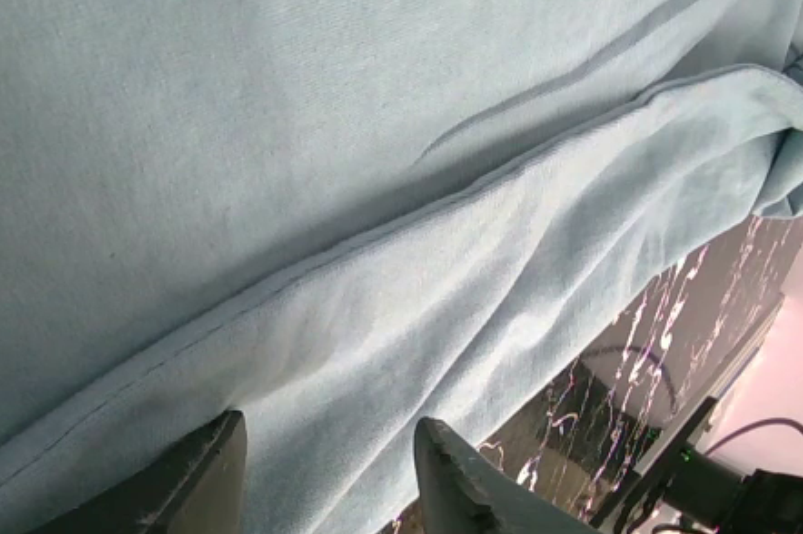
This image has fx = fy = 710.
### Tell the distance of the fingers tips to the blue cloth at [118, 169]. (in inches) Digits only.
2.7

